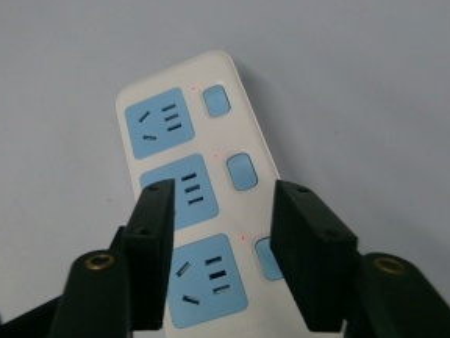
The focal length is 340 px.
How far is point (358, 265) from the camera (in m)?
0.070
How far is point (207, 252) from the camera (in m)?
0.153
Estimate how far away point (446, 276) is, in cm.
15.0
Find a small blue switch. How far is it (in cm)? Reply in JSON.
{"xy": [239, 165], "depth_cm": 16.1}
